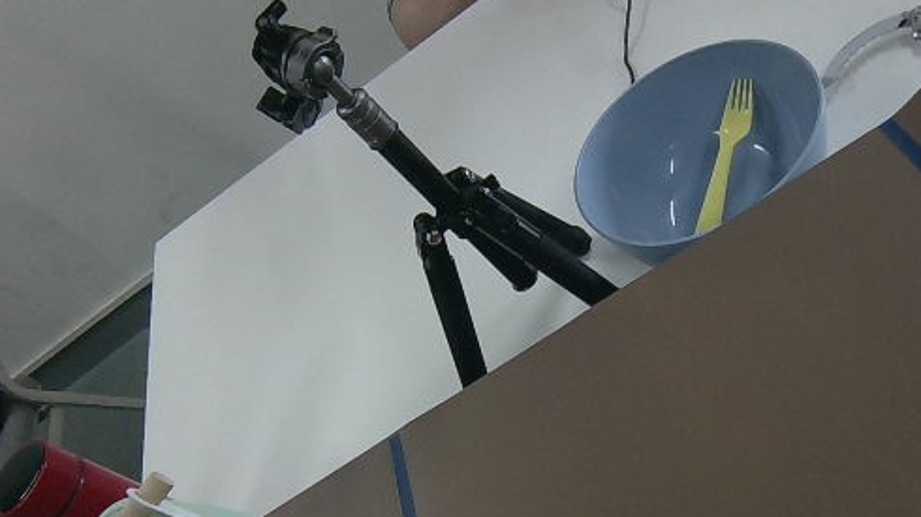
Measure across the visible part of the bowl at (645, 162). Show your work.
Physical size ≈ 19.4 cm
Edges: (581, 213), (813, 69)
Size in the image = sqrt((813 - 581)^2 + (213 - 69)^2) = 273 px
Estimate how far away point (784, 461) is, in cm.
47.5
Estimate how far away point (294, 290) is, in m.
0.992
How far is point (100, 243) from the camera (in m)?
2.478
